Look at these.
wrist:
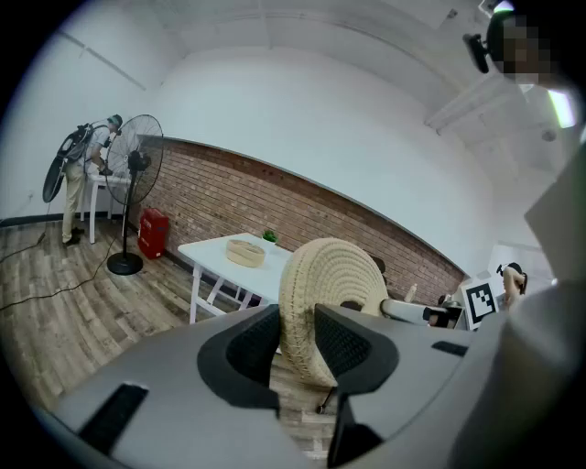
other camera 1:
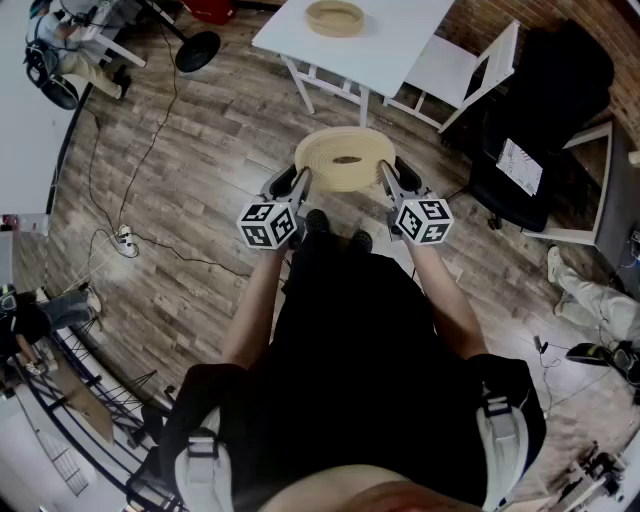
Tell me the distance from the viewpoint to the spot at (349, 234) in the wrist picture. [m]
1.29

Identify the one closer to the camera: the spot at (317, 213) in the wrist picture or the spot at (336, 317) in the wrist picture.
spot at (336, 317) in the wrist picture

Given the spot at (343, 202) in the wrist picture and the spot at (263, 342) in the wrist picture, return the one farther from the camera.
spot at (343, 202) in the wrist picture

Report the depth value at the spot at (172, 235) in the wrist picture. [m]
1.38

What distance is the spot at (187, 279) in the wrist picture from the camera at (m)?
1.28

